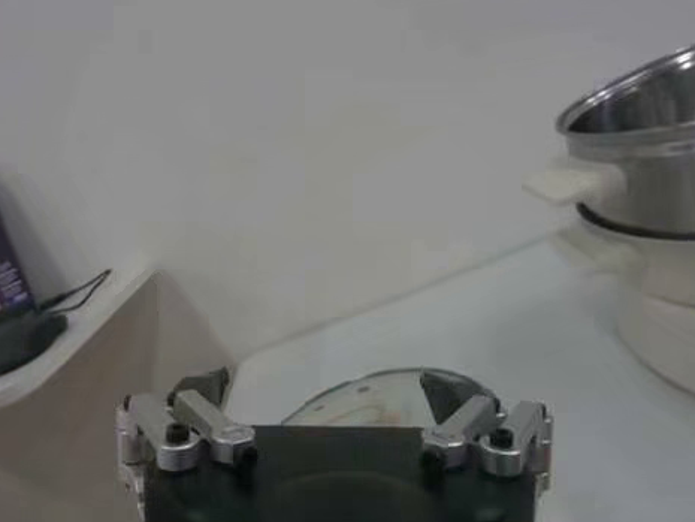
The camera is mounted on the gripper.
The estimated depth of the point at 323,322 from the camera is 778 mm.
The camera sees the point at 79,301 at a depth of 660 mm.
The camera sees the point at 111,415 at a depth of 822 mm.
Relative to the camera, the point at 73,376 sits at a depth of 797 mm.
